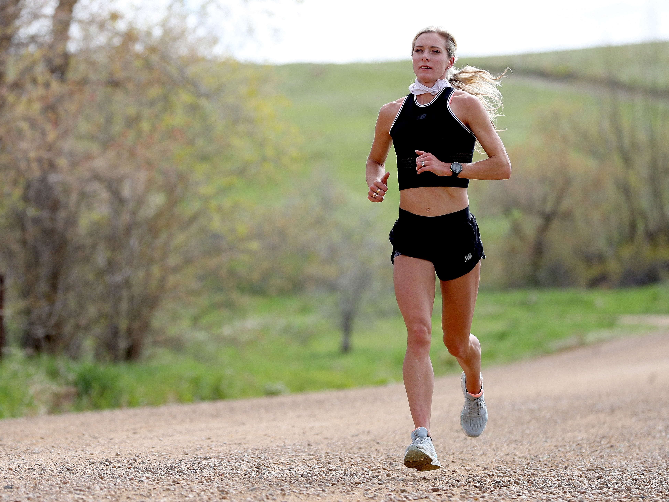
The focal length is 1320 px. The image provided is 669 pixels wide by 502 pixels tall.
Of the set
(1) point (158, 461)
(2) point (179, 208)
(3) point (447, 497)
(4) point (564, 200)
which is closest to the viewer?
(3) point (447, 497)

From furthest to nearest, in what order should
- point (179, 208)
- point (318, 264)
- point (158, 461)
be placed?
point (318, 264)
point (179, 208)
point (158, 461)

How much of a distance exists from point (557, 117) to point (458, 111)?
53901 mm

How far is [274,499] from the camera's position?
612cm

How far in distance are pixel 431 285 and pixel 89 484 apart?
2367 millimetres

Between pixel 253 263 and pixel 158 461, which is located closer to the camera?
pixel 158 461

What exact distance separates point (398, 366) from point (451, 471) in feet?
90.1

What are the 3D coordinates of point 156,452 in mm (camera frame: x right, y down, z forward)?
(-1140, 1295, 8466)

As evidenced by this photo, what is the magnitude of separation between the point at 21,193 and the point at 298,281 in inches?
835

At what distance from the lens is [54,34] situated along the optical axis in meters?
18.7

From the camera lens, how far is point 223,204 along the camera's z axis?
26432 millimetres

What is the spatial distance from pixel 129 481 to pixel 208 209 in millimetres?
19452

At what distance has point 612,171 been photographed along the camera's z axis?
57403 mm

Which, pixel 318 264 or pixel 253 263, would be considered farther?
pixel 318 264

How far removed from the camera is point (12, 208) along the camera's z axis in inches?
811

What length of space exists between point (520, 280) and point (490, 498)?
5398 centimetres

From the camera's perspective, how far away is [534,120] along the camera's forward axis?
6352 cm

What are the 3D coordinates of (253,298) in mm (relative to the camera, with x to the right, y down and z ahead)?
(-1767, 1021, 28652)

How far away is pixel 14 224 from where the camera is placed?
69.1 feet

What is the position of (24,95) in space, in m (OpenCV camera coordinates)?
(-4.15, -2.09, 17.65)

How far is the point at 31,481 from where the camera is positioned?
670 centimetres

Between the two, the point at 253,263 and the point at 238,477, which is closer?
the point at 238,477

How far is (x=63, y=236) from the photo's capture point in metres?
21.7
